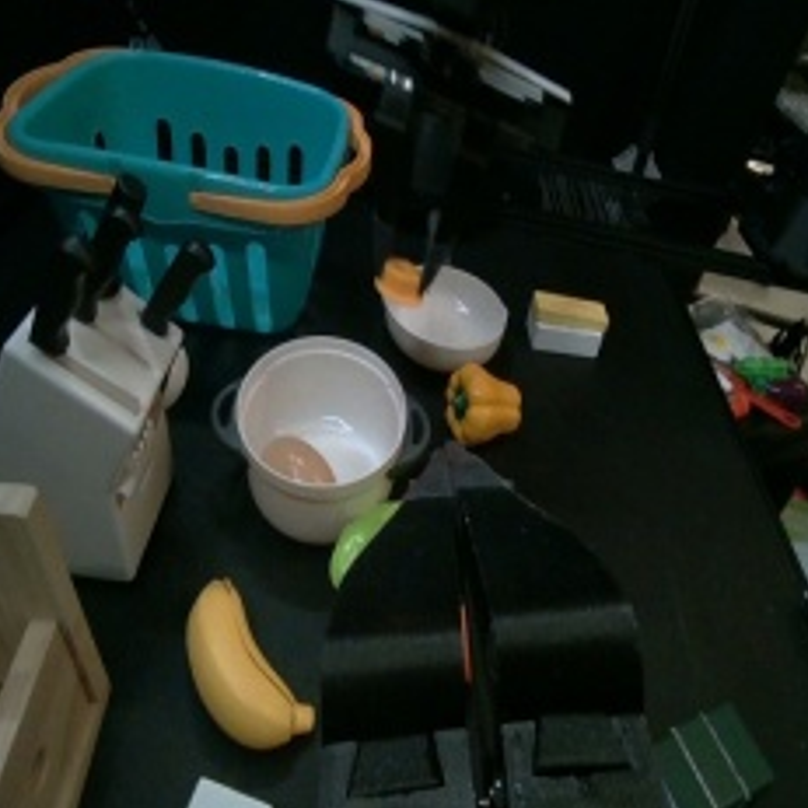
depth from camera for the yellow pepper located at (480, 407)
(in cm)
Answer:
41.5 centimetres from the camera.
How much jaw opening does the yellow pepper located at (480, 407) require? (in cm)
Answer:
Best guess: 5.6 centimetres.
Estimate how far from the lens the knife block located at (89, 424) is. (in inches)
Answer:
Somewhere near 10.0 inches.
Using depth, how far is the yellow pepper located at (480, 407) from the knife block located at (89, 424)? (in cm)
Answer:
Approximately 25.3 centimetres.
